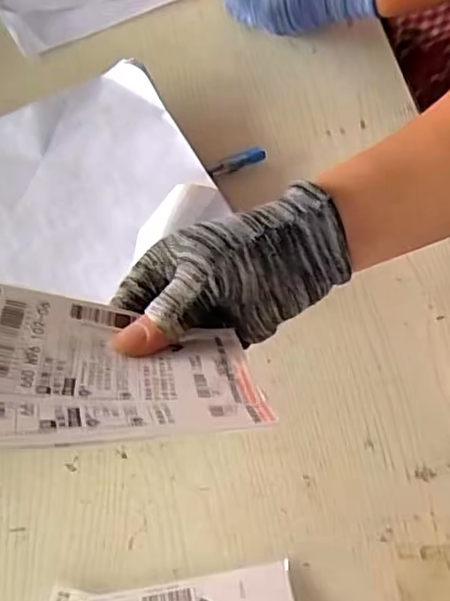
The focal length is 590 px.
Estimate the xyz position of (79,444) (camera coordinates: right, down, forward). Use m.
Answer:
(-0.054, 0.053, 0.215)

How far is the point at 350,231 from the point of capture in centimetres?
31.8

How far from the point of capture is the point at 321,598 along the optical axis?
34.7 centimetres

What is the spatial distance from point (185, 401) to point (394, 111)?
14.84 inches

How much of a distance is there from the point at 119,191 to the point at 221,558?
0.883 feet

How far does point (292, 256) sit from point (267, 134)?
0.753 ft

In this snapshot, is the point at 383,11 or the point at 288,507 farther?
the point at 383,11

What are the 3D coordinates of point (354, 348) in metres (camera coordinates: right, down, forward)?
(0.091, 0.034, 0.425)

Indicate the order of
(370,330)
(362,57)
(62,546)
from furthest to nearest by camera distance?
(362,57)
(370,330)
(62,546)

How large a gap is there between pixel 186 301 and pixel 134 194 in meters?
0.197

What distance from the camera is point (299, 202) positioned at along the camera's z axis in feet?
1.000

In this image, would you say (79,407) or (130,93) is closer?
(79,407)

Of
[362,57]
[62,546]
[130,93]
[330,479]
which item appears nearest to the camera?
[62,546]

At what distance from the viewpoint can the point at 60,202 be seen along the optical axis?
1.455 ft

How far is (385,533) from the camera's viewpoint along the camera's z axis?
369 millimetres

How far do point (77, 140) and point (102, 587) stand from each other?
1.052 feet

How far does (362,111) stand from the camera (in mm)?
525

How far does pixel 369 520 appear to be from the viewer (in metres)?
0.372

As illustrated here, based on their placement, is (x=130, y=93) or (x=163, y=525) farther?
(x=130, y=93)

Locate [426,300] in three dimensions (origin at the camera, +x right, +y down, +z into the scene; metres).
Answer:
(0.146, 0.000, 0.444)

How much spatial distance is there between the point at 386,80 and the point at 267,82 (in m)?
0.106

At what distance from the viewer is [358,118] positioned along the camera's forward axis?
0.522 metres

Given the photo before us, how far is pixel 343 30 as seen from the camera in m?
0.548
